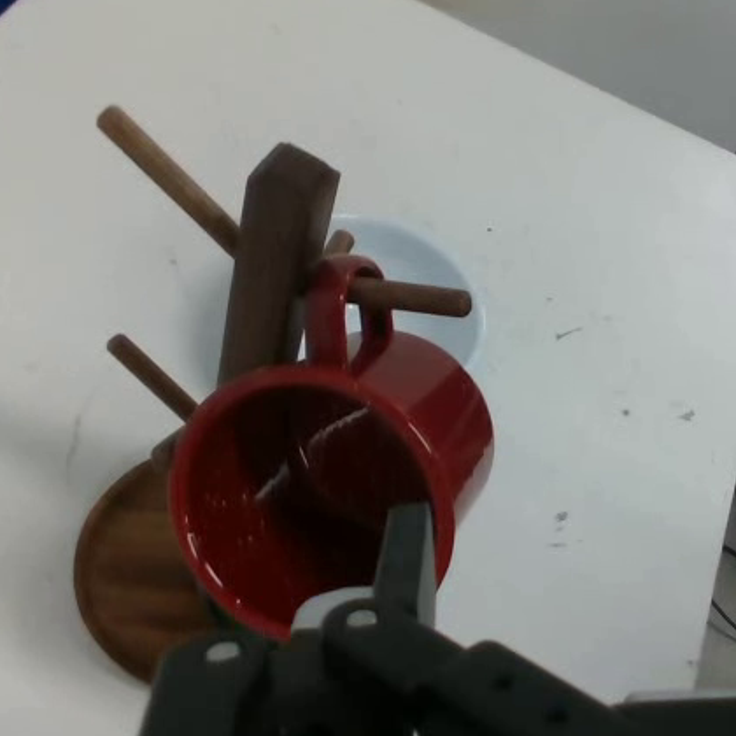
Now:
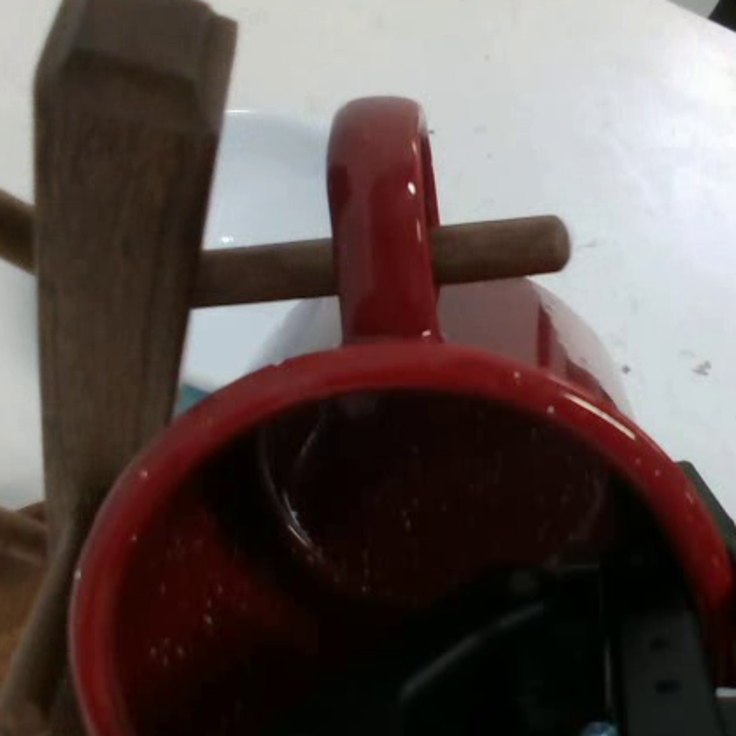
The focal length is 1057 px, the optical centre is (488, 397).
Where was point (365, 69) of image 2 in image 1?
[444, 183]
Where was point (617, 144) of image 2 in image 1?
[635, 244]
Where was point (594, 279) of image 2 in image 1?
[609, 344]
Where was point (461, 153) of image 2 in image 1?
[512, 247]
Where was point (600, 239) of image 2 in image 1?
[614, 314]
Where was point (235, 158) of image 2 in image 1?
hidden
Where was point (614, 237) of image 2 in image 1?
[625, 315]
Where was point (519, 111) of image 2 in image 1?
[559, 217]
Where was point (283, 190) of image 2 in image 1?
hidden
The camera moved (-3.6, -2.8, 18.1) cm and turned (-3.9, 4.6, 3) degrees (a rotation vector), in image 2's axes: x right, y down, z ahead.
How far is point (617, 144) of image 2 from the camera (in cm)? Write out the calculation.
In image 1: (635, 244)
Lens distortion: small
With the camera's turn undone = (635, 244) rotated by (3.9, -4.6, -3) degrees = (540, 166)
Shift in x = 540 - 617 = -77 px
Pixels from centre = 540 - 488 = 52 px
Depth = (focal length · move right - pixels from centre · move ahead) / shift = (1057 · (-3.6) - 52 · 18.1) / (-77) = (-3805.2 - 941.2) / (-77) = -4746.4 / (-77) = 61.6 cm
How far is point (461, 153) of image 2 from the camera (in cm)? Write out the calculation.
In image 1: (512, 247)
Lens distortion: small
With the camera's turn undone = (512, 247) rotated by (3.9, -4.6, -3) degrees = (417, 174)
Shift in x = 417 - 461 = -44 px
Pixels from centre = 417 - 488 = -71 px
Depth = (focal length · move right - pixels from centre · move ahead) / shift = (1057 · (-3.6) - (-71) · 18.1) / (-44) = (-3805.2 - (-1285.1)) / (-44) = -2520.1 / (-44) = 57.3 cm
